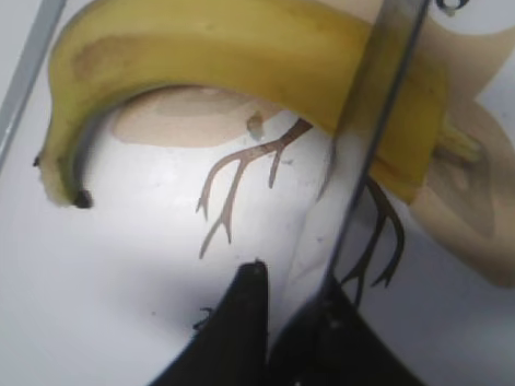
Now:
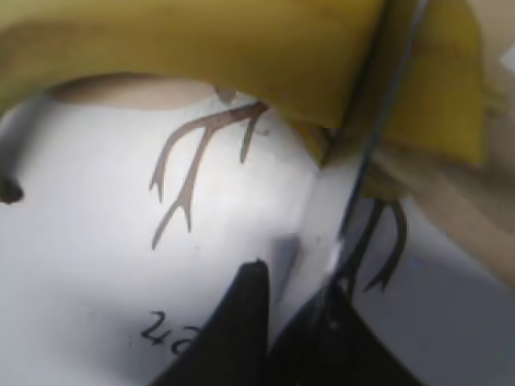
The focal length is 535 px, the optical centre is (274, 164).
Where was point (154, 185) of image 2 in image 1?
[200, 207]
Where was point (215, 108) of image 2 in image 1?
[248, 144]
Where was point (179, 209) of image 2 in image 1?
[221, 226]
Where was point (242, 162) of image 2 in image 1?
[270, 187]
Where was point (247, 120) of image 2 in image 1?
[274, 153]
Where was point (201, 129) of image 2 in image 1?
[237, 161]
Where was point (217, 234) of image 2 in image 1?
[252, 245]
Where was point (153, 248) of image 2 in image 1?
[200, 258]
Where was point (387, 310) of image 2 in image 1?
[391, 301]
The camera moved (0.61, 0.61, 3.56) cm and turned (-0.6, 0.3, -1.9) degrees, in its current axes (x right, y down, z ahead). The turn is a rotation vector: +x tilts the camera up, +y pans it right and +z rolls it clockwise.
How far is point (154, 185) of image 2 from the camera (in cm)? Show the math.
Same point in image 1: (200, 207)
Lens distortion: small
Corrected for the turn = (200, 207) rotated by (0.6, -0.3, 1.9) degrees = (196, 199)
Shift in x = 196 - 154 = 42 px
Pixels from centre = 196 - 274 = -78 px
Depth = (focal length * move right - pixels from centre * move ahead) / shift = (535 * 0.61 - (-78) * 3.56) / 42 = (326.35 - (-277.68)) / 42 = 604.03 / 42 = 14.4 cm
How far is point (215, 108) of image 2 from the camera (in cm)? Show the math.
Same point in image 1: (248, 144)
Lens distortion: small
Corrected for the turn = (248, 144) rotated by (0.6, -0.3, 1.9) degrees = (246, 137)
Shift in x = 246 - 215 = 31 px
Pixels from centre = 246 - 274 = -28 px
Depth = (focal length * move right - pixels from centre * move ahead) / shift = (535 * 0.61 - (-28) * 3.56) / 31 = (326.35 - (-99.68)) / 31 = 426.03 / 31 = 13.7 cm
